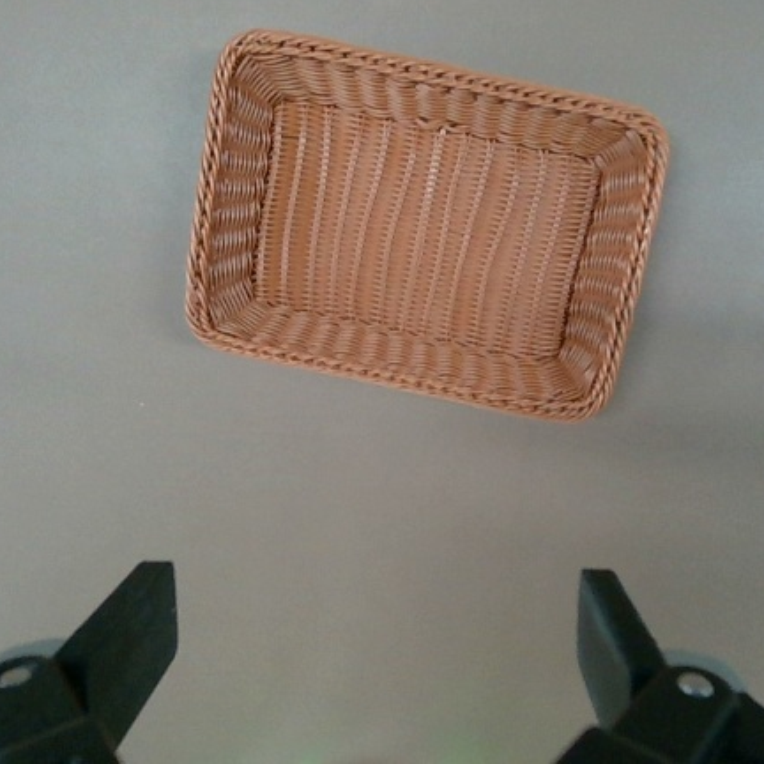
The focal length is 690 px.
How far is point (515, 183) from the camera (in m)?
0.57
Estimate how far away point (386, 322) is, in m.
0.60
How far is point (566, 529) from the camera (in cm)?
62.8
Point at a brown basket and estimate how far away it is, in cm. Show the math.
Position in the image: (418, 225)
Endpoints: (200, 179), (641, 273)
Size in pixels = sqrt((641 - 200)^2 + (273 - 179)^2) = 451 px
True size: about 34.4 cm
Depth = focal length * true size / size in pixels = 690 * 34.4 / 451 = 52.6 cm
